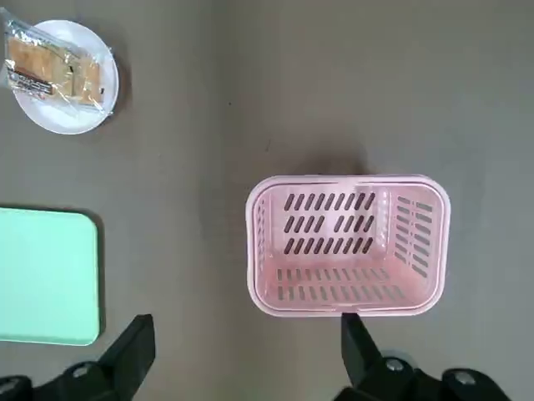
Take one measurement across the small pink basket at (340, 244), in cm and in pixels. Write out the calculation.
True size ≈ 27.4 cm
Edge pixels: (248, 246), (447, 245)
Apparent size = √((447 - 248)² + (246 - 245)²) = 199 px
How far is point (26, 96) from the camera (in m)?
0.558
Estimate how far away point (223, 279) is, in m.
0.614
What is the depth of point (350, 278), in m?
0.547
